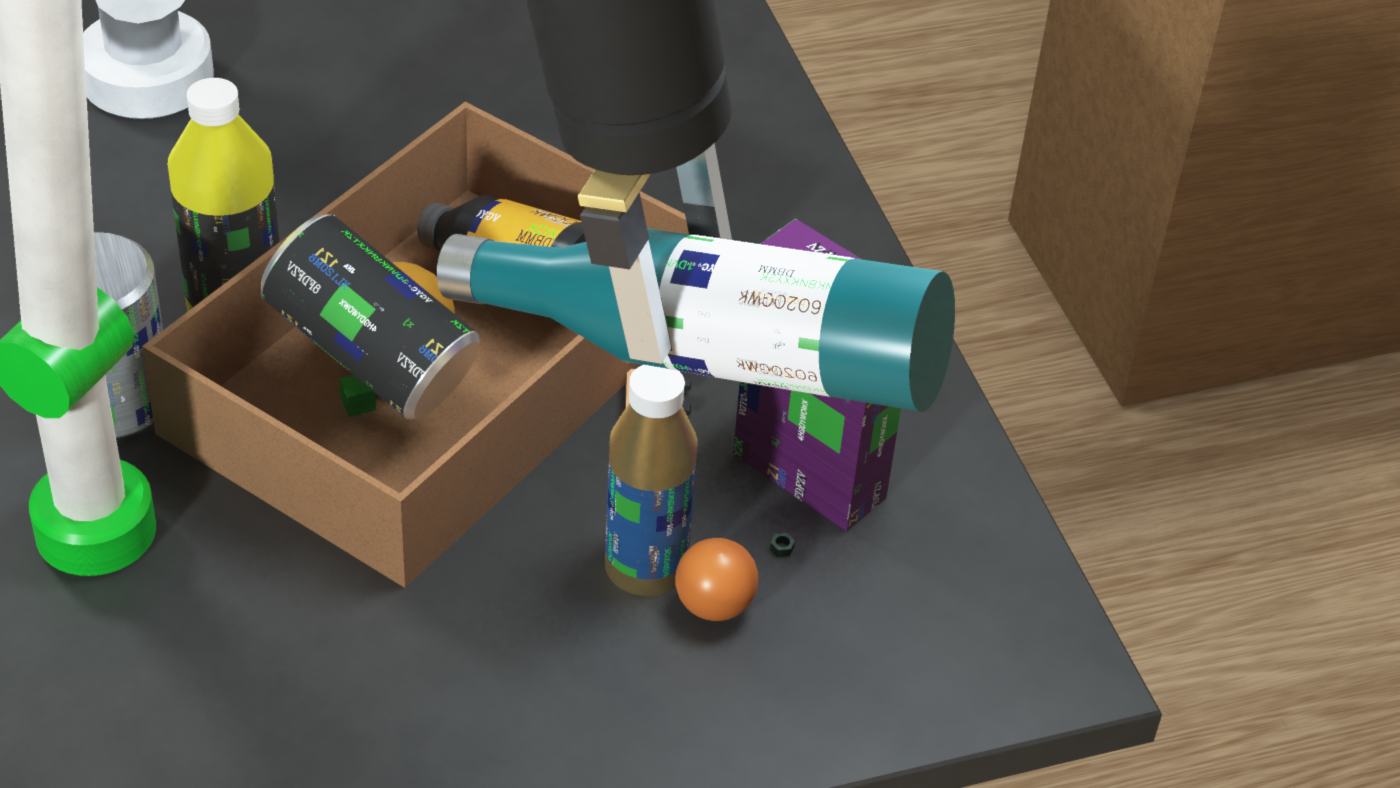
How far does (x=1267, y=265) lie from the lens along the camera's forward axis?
236.2 centimetres

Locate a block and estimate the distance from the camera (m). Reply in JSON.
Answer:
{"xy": [356, 396], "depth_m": 1.481}

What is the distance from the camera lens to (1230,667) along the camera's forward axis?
7.285 feet

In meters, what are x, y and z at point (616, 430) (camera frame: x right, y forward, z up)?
(-0.047, 1.340, -0.020)

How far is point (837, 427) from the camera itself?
1.40m

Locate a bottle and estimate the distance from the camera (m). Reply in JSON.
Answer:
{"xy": [650, 484], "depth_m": 1.339}

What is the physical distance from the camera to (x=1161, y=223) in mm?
2286

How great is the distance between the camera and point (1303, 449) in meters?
2.42

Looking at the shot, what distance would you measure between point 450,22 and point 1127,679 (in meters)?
0.74

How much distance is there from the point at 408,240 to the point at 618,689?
15.68 inches

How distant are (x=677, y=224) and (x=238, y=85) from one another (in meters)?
0.38

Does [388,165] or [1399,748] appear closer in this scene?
[388,165]

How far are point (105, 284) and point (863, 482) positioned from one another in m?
0.46

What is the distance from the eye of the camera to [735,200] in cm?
166.1

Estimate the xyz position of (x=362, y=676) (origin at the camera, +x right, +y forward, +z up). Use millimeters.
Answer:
(-190, 1354, -159)

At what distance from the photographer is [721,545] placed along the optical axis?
4.510 feet

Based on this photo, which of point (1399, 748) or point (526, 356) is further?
point (1399, 748)

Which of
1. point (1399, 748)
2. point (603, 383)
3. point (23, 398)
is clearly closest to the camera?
point (23, 398)

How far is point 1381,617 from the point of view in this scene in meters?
2.27
